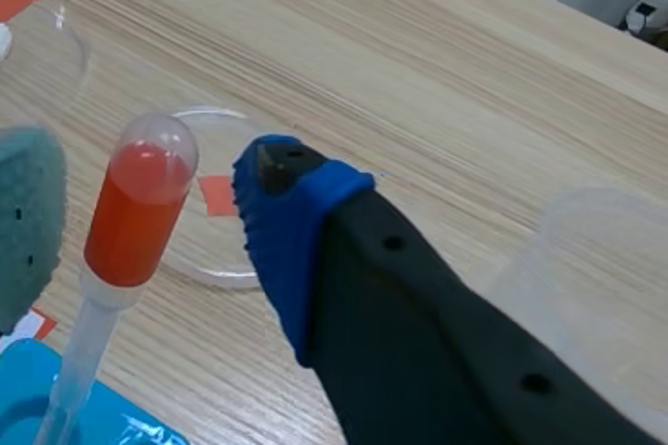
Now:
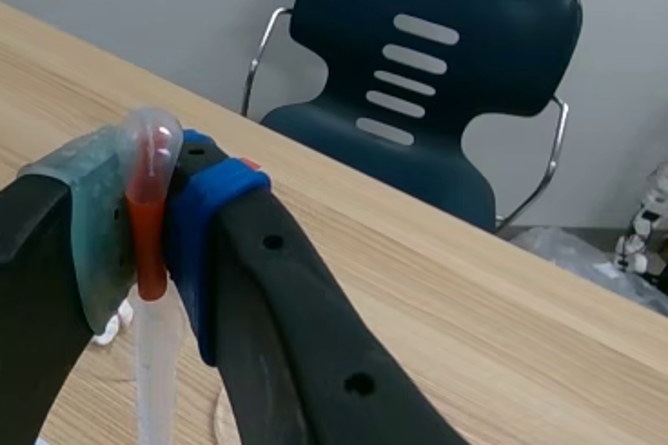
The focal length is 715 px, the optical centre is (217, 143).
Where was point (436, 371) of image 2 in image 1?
[425, 125]
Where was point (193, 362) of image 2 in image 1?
[94, 108]
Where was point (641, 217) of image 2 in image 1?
[635, 10]
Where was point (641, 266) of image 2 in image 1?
hidden
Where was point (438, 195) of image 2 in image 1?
out of view
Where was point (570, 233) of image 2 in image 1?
hidden
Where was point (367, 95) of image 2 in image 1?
out of view
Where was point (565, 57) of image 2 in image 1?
out of view
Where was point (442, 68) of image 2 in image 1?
out of view
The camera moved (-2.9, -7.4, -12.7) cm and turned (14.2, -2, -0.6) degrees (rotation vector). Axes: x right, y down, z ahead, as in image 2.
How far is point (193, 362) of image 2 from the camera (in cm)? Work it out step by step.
Same point in image 1: (94, 108)
Lens distortion: small
Without the rotation = (94, 108) rotated by (-14.2, 2, 0.6) degrees = (117, 286)
Disparity in x = 117 - 193 = -76 px
Pixels from centre = 117 - 217 = -100 px
Depth = (focal length * move right - pixels from centre * move ahead) / disparity = (715 * (-2.9) - (-100) * (-12.7)) / (-76) = (-2073.5 - 1270) / (-76) = -3343.5 / (-76) = 44.0 cm
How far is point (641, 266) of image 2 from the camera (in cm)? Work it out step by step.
Same point in image 1: hidden, so can't triangulate
Estimated depth: about 174.2 cm
